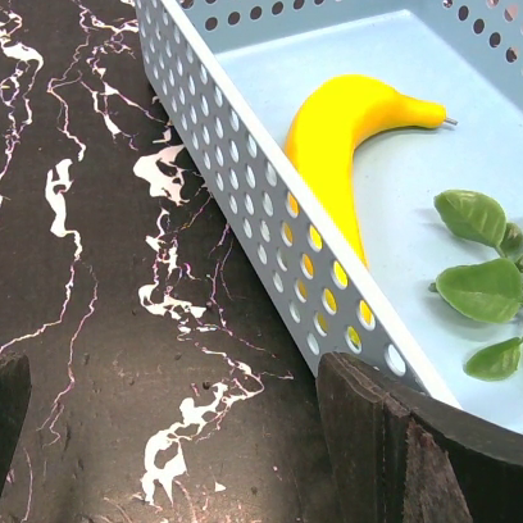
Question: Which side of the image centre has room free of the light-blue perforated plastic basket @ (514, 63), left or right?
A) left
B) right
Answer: A)

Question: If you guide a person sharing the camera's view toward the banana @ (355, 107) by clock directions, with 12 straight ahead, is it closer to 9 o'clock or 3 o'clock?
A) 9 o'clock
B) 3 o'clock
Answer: B)

